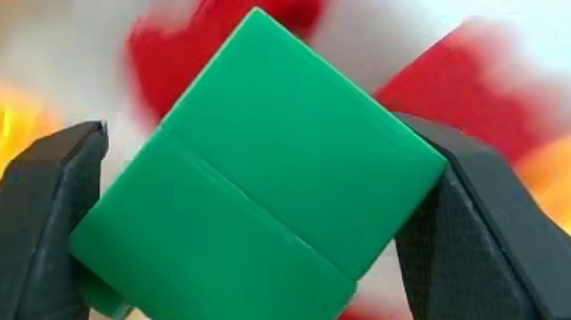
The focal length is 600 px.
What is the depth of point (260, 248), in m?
0.076
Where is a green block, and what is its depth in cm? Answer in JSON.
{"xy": [259, 201], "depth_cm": 7.7}
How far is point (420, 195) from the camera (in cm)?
7.8
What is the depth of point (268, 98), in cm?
7.9
